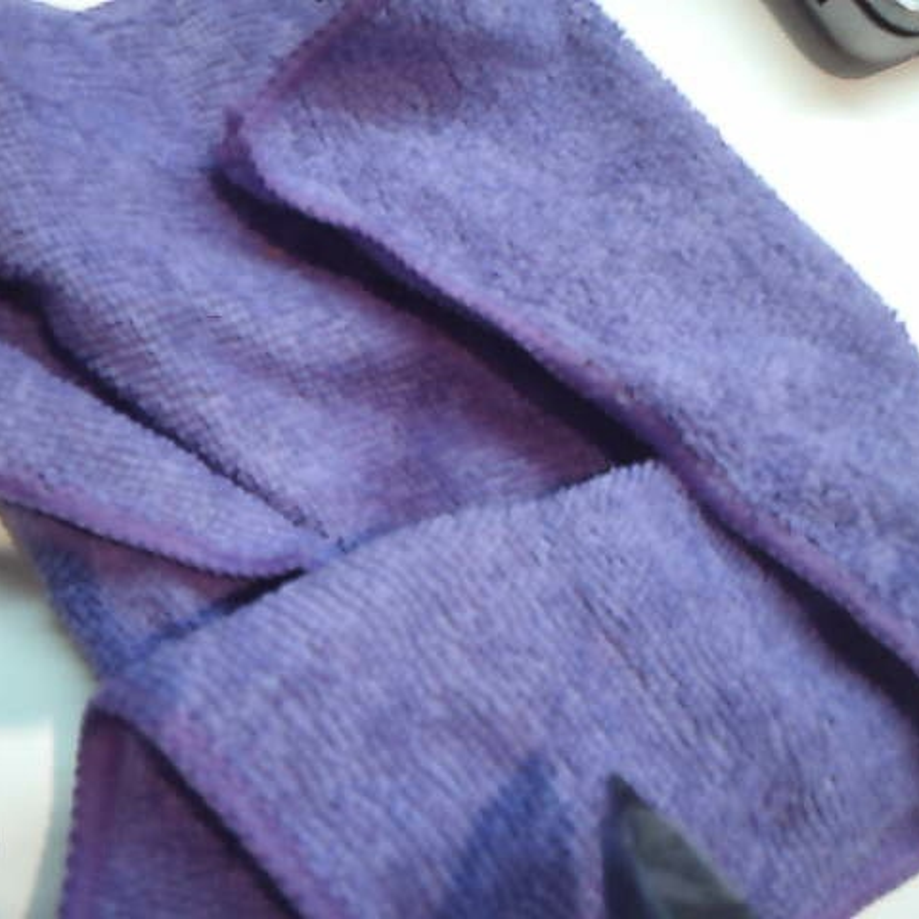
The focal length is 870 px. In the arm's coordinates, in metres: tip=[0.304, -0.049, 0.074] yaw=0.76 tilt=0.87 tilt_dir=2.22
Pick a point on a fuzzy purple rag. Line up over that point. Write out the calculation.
Fuzzy purple rag: pixel (460, 464)
Where the gripper would land: (288, 808)
Offset right in the image ≈ 0.029 m
Offset up in the image ≈ 0.057 m
Image right, in the arm's axes = (cos(yaw), sin(yaw)) = (cos(0.76), sin(0.76)) = (0.725, 0.689)
Image up, in the arm's axes = (-sin(yaw), cos(yaw)) = (-0.689, 0.725)
Move = offset right × image right + offset up × image up = 0.029 × (0.725, 0.689) + 0.057 × (-0.689, 0.725) = (-0.018, 0.061) m
Target = tip + move = (0.304, -0.049) + (-0.018, 0.061) = (0.286, 0.012) m
Length of the move = √((-0.018)² + 0.061²) = 0.064 m
Already lined up (within 0.02 m)? 0.064 ≥ 0.02, so no
